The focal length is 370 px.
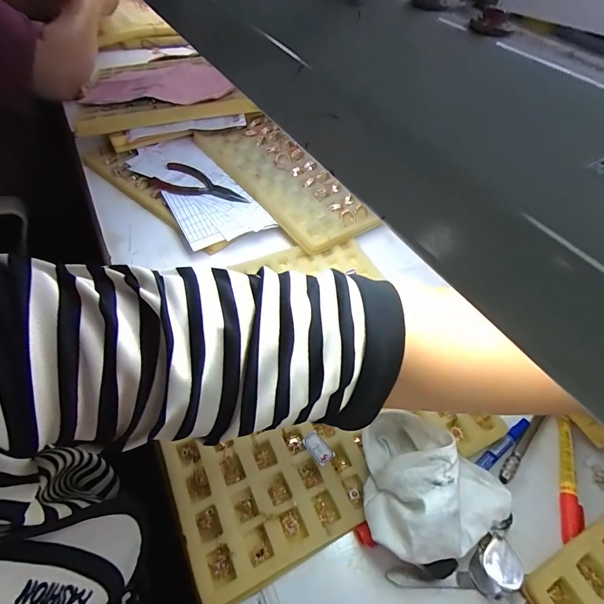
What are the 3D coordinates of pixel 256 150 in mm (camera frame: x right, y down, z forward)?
(-60, -200, 487)

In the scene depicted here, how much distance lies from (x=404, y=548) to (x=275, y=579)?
3.37 inches

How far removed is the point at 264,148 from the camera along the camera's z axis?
490mm

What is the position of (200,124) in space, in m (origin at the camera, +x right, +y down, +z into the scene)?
(-0.132, -0.230, 0.479)

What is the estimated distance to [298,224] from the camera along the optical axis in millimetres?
418

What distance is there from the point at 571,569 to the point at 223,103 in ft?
1.86

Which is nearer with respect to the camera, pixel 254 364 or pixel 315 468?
pixel 254 364

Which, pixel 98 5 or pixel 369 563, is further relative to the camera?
pixel 98 5

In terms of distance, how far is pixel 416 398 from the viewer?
20.4 cm

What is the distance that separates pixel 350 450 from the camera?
27.8 cm

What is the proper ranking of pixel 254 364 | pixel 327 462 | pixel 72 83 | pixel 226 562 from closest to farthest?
pixel 254 364, pixel 226 562, pixel 327 462, pixel 72 83

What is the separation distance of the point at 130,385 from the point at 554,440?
32.9 cm

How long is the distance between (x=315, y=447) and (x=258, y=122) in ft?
1.48

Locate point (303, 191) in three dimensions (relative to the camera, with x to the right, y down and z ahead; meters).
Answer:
(0.002, -0.134, 0.445)

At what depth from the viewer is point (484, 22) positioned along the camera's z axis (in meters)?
0.12

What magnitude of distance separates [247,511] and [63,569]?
10.8 centimetres

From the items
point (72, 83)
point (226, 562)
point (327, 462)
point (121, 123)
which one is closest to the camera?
point (226, 562)

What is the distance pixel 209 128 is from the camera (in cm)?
48.1

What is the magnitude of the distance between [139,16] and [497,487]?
3.397ft

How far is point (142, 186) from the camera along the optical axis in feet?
1.51

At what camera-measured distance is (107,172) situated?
1.551ft

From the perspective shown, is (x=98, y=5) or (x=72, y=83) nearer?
(x=72, y=83)

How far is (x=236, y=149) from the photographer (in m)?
0.49
